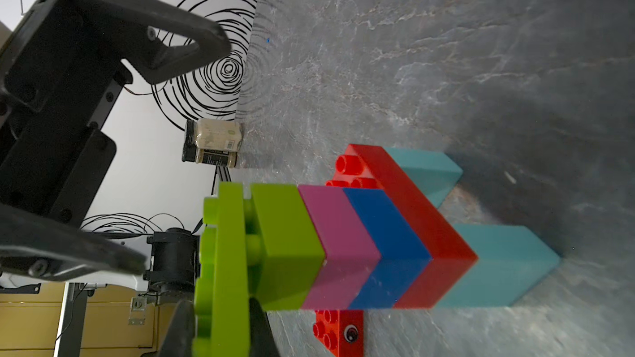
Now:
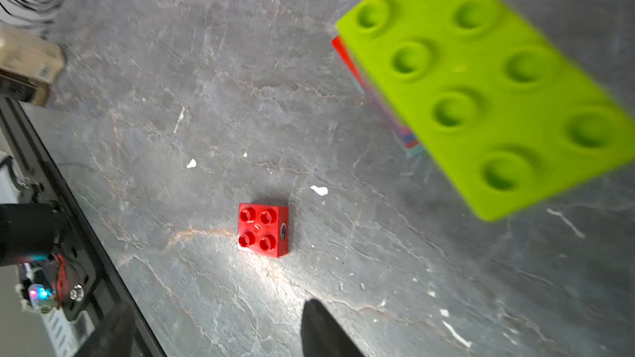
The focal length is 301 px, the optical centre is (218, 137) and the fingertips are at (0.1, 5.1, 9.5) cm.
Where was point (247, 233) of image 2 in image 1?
[318, 326]
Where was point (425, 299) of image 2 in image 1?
out of view
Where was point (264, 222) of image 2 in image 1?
[327, 319]
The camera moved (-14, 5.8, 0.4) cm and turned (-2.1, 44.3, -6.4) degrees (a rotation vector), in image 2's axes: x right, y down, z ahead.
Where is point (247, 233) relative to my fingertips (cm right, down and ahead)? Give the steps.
Same point in image 1: (318, 326)
Lens distortion: small
With the camera's turn undone = (318, 326) rotated by (2.1, -44.3, 6.4) degrees = (49, 322)
Parallax in x = 49 - 247 = -198 px
Pixels from centre = 49 - 218 = -169 px
Depth = (focal length * move right - pixels from centre * move ahead) / parallax = (301 * (-14) - (-169) * 0.4) / (-198) = (-4214 - (-67.6)) / (-198) = -4146.4 / (-198) = 20.9 cm
Right of the camera ~ 2.0 cm
Down from the camera ~ 6.2 cm
Offset = (right, down, depth) - fingertips = (2.0, 6.2, 20.9) - (0.1, 5.1, 9.5) = (1.9, 1.1, 11.4) cm
Between the fingers? no
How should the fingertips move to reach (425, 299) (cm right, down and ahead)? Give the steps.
Same point in image 1: out of view, so can't triangulate
Depth by eye ~ 16.9 cm
Right of the camera ~ 11.6 cm
Down from the camera ~ 8.5 cm
Offset = (right, down, depth) - fingertips = (11.6, 8.5, 16.9) - (0.1, 5.1, 9.5) = (11.5, 3.4, 7.4) cm
Between the fingers? no
